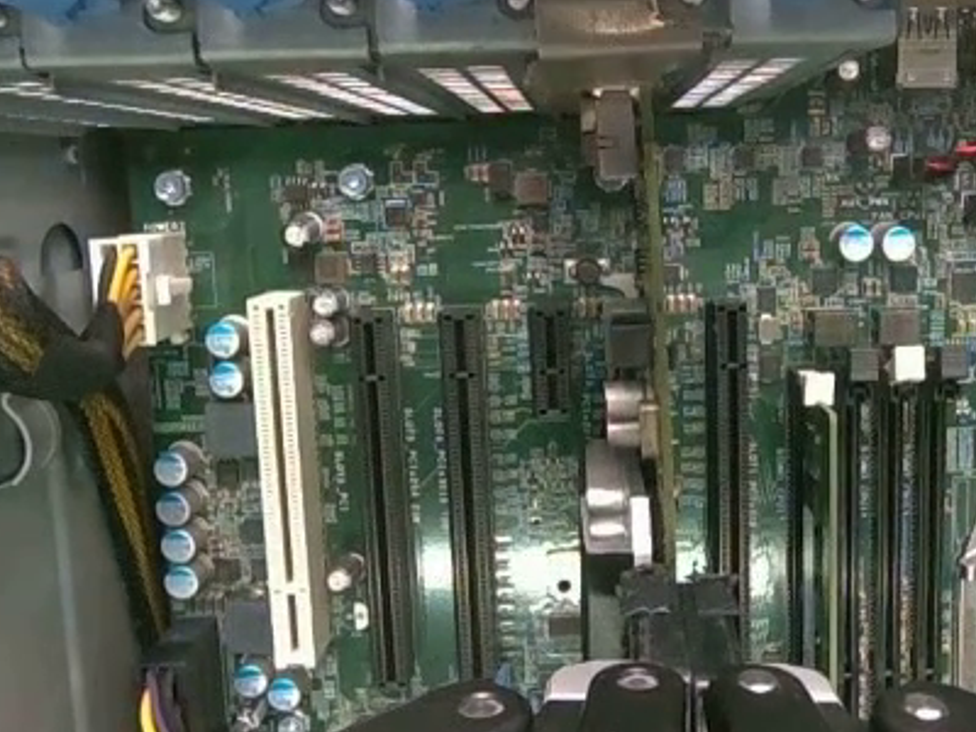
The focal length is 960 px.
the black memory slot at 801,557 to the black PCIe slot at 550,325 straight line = 82 mm
